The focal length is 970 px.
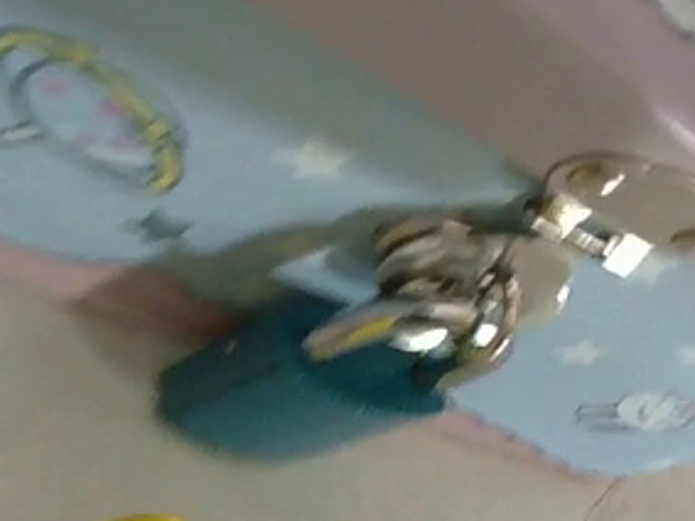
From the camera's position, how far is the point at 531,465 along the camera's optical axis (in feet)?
0.520

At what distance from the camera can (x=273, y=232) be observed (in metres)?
0.102

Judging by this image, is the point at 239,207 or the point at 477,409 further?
the point at 477,409

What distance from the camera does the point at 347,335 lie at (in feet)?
0.333

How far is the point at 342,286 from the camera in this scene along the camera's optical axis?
110 millimetres

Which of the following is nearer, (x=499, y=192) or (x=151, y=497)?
(x=499, y=192)

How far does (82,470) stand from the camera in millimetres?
114

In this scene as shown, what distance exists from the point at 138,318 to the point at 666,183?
0.069 meters

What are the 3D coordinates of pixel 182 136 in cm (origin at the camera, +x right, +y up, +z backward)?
(-1.4, 1.1, -8.9)

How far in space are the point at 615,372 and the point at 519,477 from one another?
0.042 m

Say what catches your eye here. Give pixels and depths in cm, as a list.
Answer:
- padlock [295, 372]: 10.6 cm

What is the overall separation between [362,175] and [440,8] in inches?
0.99

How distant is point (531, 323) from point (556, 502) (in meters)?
0.068

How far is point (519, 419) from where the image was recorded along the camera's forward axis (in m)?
0.145

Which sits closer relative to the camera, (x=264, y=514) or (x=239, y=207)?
(x=239, y=207)

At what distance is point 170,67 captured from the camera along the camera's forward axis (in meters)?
0.081

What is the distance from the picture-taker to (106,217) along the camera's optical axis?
0.103 m

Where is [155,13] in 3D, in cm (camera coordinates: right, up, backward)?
(-1.4, 1.9, -7.6)
